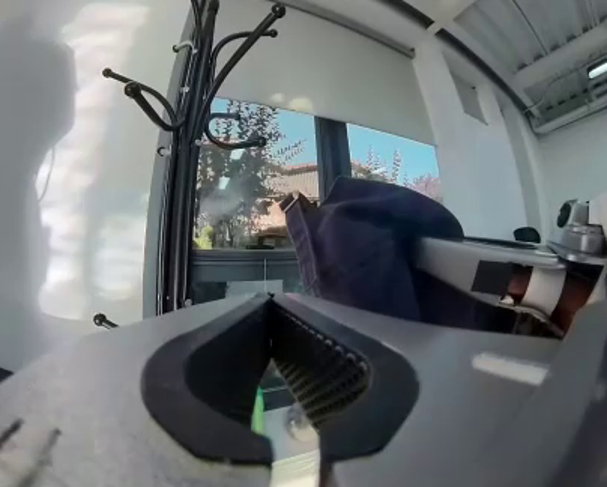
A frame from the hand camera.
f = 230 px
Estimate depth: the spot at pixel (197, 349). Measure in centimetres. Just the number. 6.5
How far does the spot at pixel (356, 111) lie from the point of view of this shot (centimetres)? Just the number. 100.6
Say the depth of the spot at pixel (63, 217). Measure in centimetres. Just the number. 37.2
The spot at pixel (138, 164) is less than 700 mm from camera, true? yes
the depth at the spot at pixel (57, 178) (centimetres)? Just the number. 35.5
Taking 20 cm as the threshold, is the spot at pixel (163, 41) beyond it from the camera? yes
